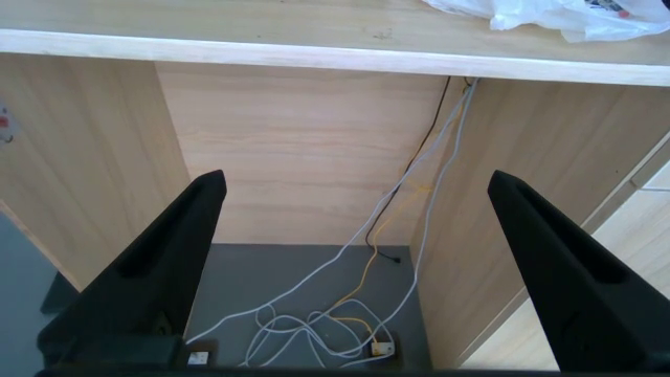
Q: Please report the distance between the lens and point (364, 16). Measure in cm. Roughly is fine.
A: About 35 centimetres.
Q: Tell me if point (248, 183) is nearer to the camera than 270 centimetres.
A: Yes.
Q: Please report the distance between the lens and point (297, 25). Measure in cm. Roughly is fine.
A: About 32 centimetres.
